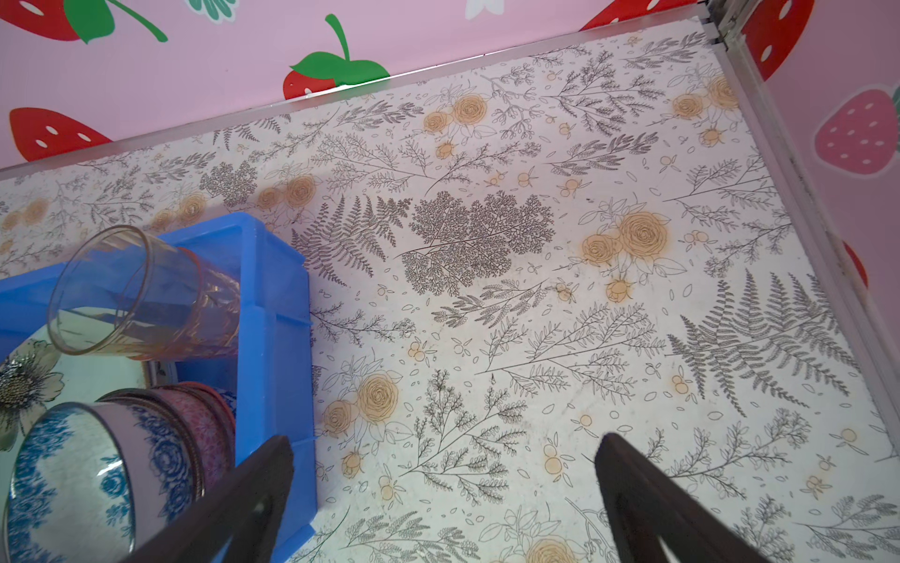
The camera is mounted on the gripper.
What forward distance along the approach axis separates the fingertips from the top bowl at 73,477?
1.8 inches

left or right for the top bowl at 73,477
Left

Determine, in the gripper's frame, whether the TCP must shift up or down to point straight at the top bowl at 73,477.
Down

